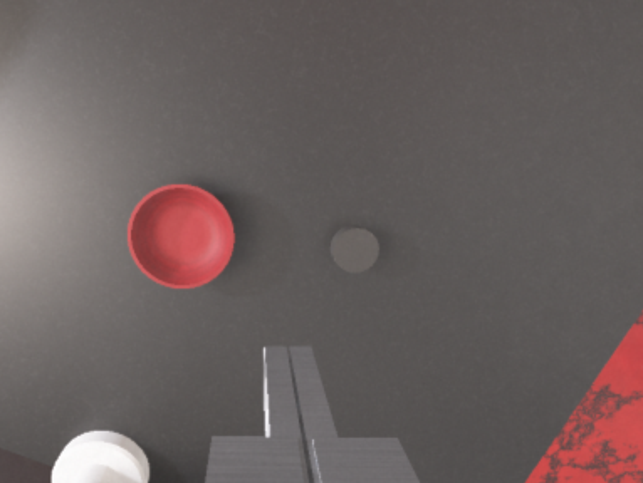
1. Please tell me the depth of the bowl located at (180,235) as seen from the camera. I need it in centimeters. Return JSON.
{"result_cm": 38.3}
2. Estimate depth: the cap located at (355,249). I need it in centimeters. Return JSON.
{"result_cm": 40.2}
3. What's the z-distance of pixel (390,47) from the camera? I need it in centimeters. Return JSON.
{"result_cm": 38.9}
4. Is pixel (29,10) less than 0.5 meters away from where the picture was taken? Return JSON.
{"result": true}
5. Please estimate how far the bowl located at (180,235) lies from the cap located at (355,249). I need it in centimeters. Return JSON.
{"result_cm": 15.2}
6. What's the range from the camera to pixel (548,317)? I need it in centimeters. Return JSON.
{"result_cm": 46.5}
